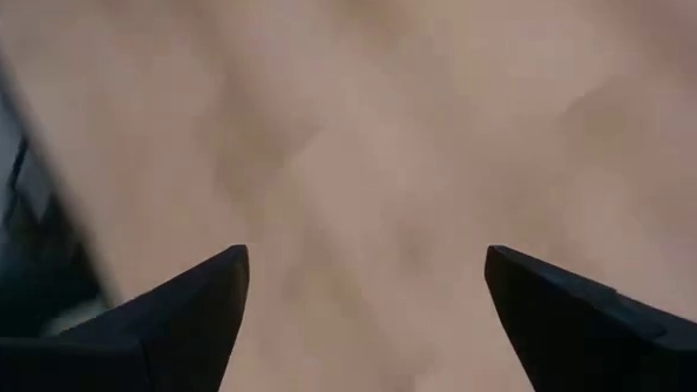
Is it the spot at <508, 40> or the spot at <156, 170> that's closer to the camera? The spot at <508, 40> is closest.
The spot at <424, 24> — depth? It's about 27.0 cm away.
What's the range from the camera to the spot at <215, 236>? Estimated at 31.2 cm.
